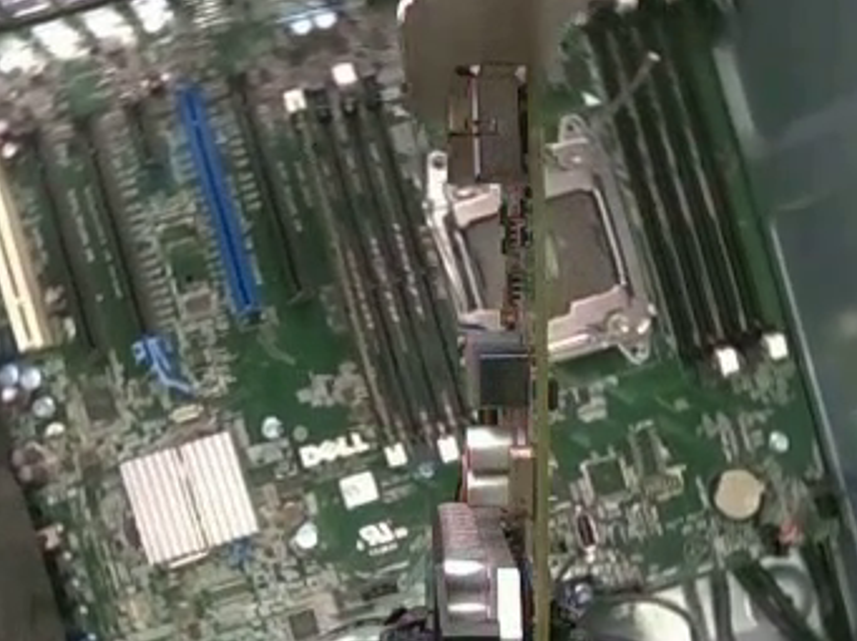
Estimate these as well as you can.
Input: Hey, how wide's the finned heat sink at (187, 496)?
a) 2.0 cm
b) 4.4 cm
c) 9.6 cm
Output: b
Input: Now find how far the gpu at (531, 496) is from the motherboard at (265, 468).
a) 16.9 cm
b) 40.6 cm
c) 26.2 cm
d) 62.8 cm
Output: c
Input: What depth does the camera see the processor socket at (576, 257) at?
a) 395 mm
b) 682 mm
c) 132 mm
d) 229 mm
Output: a
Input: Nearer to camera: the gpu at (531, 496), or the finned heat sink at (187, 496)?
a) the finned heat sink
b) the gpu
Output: b
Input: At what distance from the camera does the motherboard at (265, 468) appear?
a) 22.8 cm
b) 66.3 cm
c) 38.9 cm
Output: c
